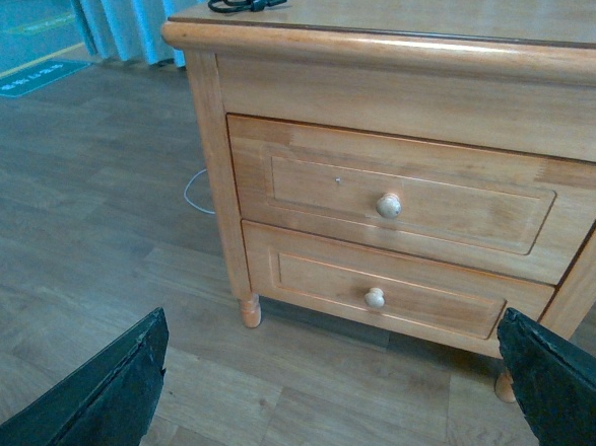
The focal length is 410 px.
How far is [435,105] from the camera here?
35.4 centimetres

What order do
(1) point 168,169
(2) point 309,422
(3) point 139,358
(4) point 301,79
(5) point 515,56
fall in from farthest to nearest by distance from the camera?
(1) point 168,169 → (2) point 309,422 → (4) point 301,79 → (5) point 515,56 → (3) point 139,358

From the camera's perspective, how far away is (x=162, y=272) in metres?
0.840

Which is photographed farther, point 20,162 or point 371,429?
point 20,162

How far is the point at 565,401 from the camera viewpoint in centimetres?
7.9

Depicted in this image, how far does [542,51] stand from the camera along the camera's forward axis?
29.9cm

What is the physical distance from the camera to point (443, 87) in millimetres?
342

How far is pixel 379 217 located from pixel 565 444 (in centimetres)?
38.0

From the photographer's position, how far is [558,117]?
0.327m

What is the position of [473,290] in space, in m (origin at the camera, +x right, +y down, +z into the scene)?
(0.207, 0.080, 0.477)

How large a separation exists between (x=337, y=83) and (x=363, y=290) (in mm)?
281

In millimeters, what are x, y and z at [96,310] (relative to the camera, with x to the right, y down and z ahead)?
(-387, 169, 766)

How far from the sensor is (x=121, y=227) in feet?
3.160

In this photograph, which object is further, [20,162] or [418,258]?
[20,162]

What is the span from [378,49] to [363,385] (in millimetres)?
497

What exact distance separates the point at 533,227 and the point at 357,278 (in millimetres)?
212

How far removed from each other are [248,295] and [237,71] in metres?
0.364

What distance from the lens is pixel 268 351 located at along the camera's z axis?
0.682m

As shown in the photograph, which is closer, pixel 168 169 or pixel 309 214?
pixel 309 214

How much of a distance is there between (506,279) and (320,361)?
1.090 feet

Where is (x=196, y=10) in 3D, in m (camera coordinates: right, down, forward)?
(-0.102, -0.213, 0.403)

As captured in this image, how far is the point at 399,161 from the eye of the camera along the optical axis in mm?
402

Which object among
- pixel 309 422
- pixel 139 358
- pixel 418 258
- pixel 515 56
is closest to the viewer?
pixel 139 358
